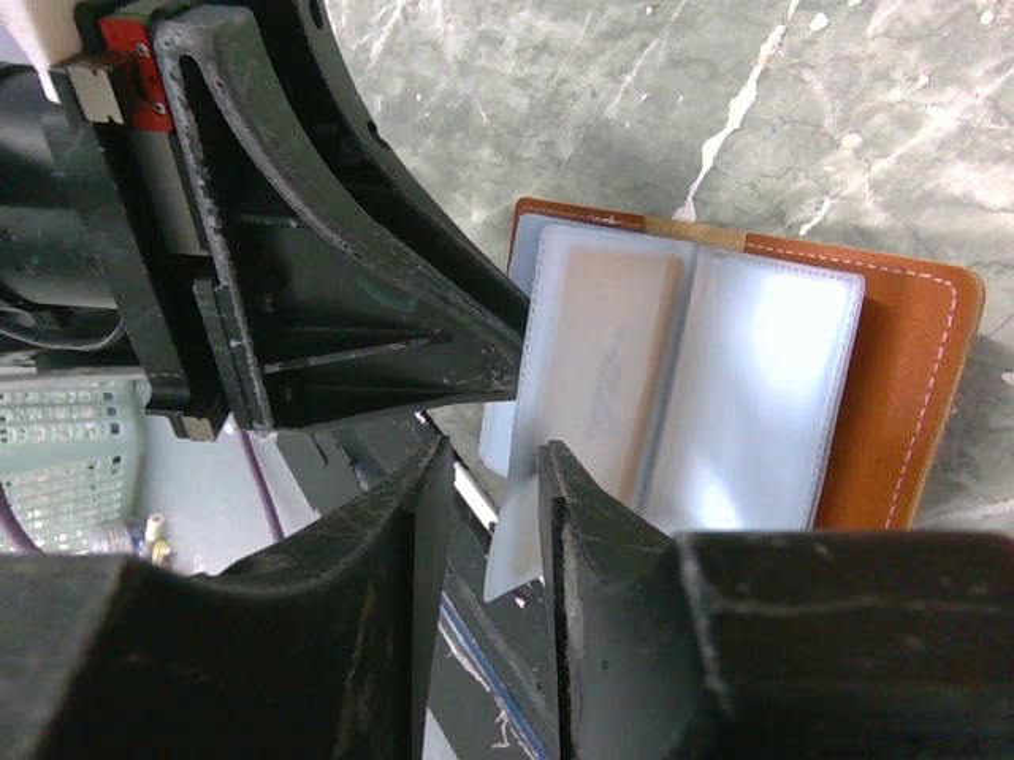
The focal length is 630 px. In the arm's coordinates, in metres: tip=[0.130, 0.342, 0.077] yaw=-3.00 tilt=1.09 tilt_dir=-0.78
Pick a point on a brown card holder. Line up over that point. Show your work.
Brown card holder: pixel (921, 304)
Spot straight below the gripper: (590, 431)
Gap right in the image ≈ 0.076 m
Gap up in the image ≈ 0.034 m
Image right, in the arm's axes = (cos(yaw), sin(yaw)) = (cos(-3.00), sin(-3.00)) = (-0.990, -0.141)
Image up, in the arm's axes = (-sin(yaw), cos(yaw)) = (0.141, -0.990)
Move = gap right · image right + gap up · image up = 0.076 · (-0.990, -0.141) + 0.034 · (0.141, -0.990) = (-0.070, -0.044) m
Goal = tip + move = (0.130, 0.342) + (-0.070, -0.044) = (0.060, 0.298) m
Length of the move = √((-0.070)² + (-0.044)²) = 0.083 m
Lined up before the move (within 0.02 m)? 0.083 ≥ 0.02, so no
